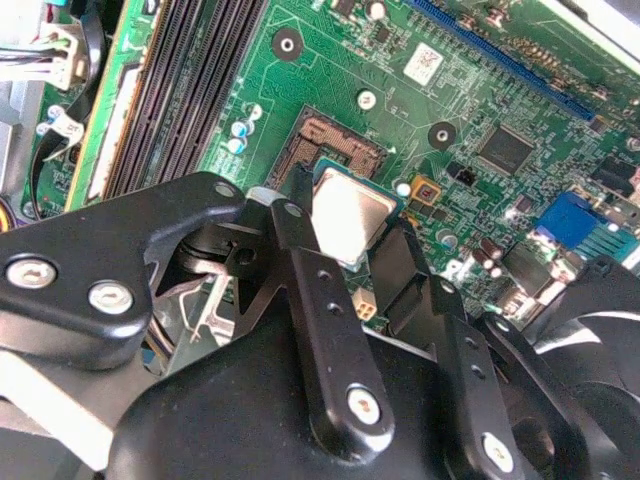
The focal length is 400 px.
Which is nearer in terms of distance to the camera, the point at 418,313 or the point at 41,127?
the point at 418,313

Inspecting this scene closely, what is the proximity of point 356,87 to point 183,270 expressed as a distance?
10.7 cm

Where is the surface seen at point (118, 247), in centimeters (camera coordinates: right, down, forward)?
(-3.7, 0.2, 7.3)

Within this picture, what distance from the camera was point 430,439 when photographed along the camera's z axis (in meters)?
0.072

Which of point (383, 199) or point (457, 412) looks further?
point (383, 199)

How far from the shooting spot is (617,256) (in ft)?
0.554

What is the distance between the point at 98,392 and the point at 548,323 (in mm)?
159

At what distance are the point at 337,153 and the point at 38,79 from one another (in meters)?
0.113

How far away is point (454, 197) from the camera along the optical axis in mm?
188

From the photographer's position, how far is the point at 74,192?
0.468ft

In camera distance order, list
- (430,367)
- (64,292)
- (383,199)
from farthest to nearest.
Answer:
(383,199) > (430,367) > (64,292)

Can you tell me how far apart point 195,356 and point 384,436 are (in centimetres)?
14.3

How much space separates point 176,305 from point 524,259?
0.186m

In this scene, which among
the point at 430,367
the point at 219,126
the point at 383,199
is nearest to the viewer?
the point at 430,367

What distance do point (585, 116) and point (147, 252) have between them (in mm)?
174

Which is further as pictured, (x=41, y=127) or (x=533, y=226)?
(x=533, y=226)

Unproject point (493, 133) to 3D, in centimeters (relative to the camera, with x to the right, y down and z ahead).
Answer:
(7.6, -4.6, 17.2)

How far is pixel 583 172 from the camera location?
183 millimetres

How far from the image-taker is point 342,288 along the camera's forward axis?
0.285 feet

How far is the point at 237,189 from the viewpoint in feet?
0.357

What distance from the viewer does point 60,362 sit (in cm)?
6.0

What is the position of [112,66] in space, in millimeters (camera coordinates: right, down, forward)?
(-66, -54, 124)

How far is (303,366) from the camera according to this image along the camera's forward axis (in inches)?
2.74
